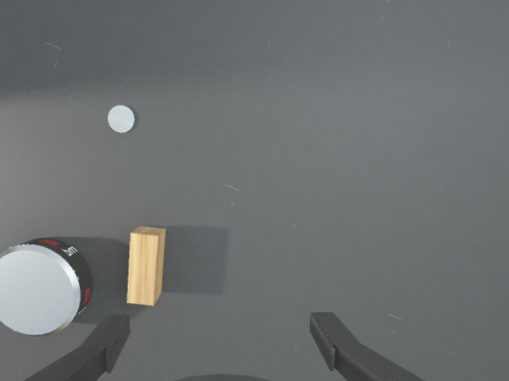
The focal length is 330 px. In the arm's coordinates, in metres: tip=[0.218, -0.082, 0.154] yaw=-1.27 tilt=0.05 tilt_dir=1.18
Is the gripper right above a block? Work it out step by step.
Block: at (146, 265)
Spot straight below the gripper: (225, 246)
Offset right in the image: about -0.066 m
Offset up in the image: about -0.008 m
Image right, in the arm's axes = (cos(yaw), sin(yaw)) = (cos(-1.27), sin(-1.27)) = (0.296, -0.955)
Image up, in the arm's axes = (-sin(yaw), cos(yaw)) = (0.955, 0.296)
Move = offset right * image right + offset up * image up = -0.066 * (0.296, -0.955) + (-0.008) * (0.955, 0.296) = (-0.027, 0.061) m
Goal = tip + move = (0.218, -0.082) + (-0.027, 0.061) = (0.191, -0.021) m
Length of the move = sqrt((-0.027)^2 + 0.061^2) = 0.067 m
Lined up (within 0.02 m)? 0.067 >= 0.02, so no
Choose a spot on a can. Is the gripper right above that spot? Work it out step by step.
Can: at (39, 286)
Spot straight below the gripper: (225, 246)
Offset right in the image: about -0.160 m
Offset up in the image: about -0.025 m
Image right, in the arm's axes = (cos(yaw), sin(yaw)) = (cos(-1.27), sin(-1.27)) = (0.296, -0.955)
Image up, in the arm's axes = (-sin(yaw), cos(yaw)) = (0.955, 0.296)
Move = offset right * image right + offset up * image up = -0.160 * (0.296, -0.955) + (-0.025) * (0.955, 0.296) = (-0.071, 0.145) m
Goal = tip + move = (0.218, -0.082) + (-0.071, 0.145) = (0.147, 0.063) m
Length of the move = sqrt((-0.071)^2 + 0.145^2) = 0.161 m
Lined up (within 0.02 m)? 0.161 >= 0.02, so no
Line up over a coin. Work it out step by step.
Coin: at (120, 119)
Spot straight below the gripper: (225, 246)
Offset right in the image: about -0.090 m
Offset up in the image: about 0.117 m
Image right, in the arm's axes = (cos(yaw), sin(yaw)) = (cos(-1.27), sin(-1.27)) = (0.296, -0.955)
Image up, in the arm's axes = (-sin(yaw), cos(yaw)) = (0.955, 0.296)
Move = offset right * image right + offset up * image up = -0.090 * (0.296, -0.955) + 0.117 * (0.955, 0.296) = (0.085, 0.121) m
Goal = tip + move = (0.218, -0.082) + (0.085, 0.121) = (0.303, 0.039) m
Length of the move = sqrt(0.085^2 + 0.121^2) = 0.148 m
Already lined up (within 0.02 m)? 0.148 >= 0.02, so no
